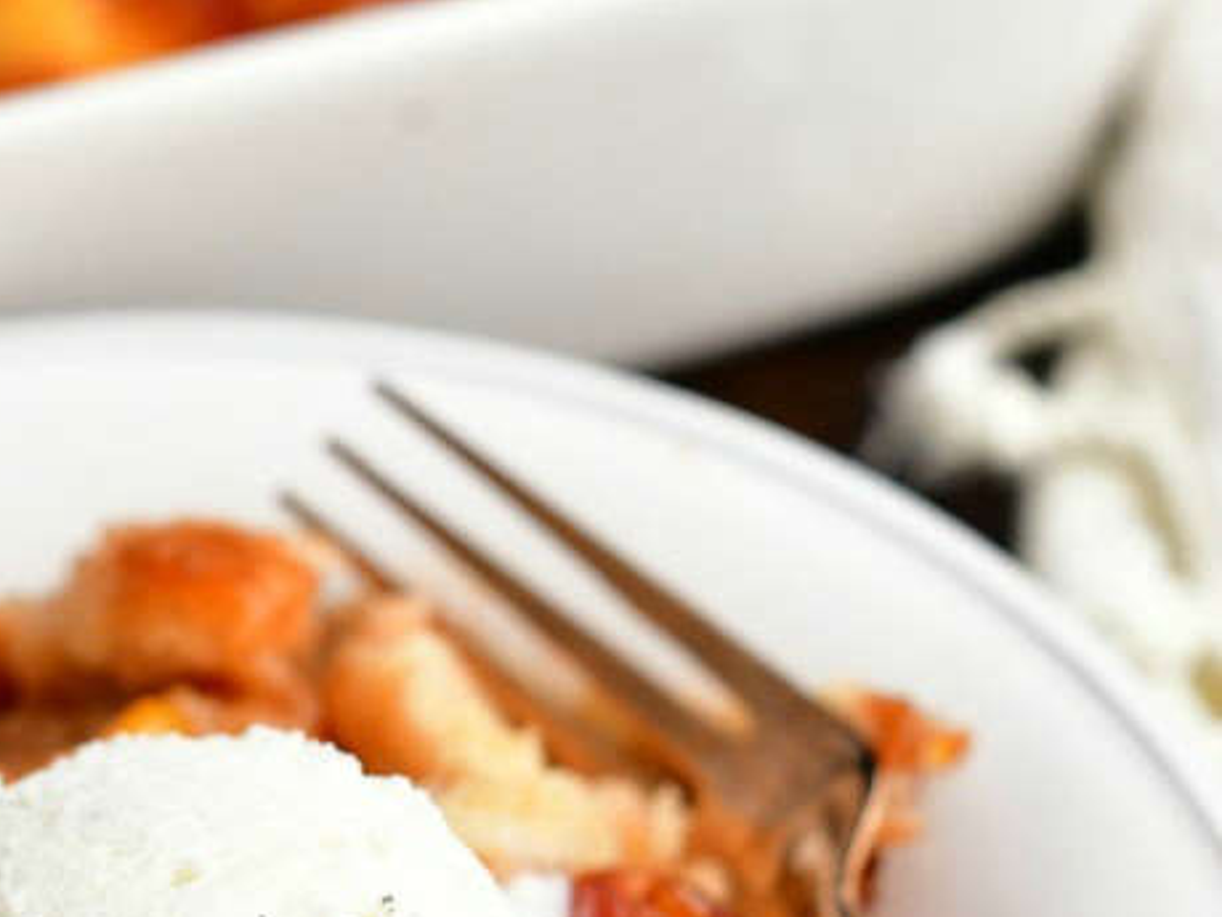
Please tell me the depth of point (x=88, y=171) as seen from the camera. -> 485 millimetres
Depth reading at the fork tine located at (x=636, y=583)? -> 439 millimetres
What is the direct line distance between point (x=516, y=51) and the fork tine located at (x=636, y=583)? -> 74 millimetres
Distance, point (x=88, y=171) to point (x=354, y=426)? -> 43 millimetres
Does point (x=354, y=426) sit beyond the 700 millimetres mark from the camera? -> no
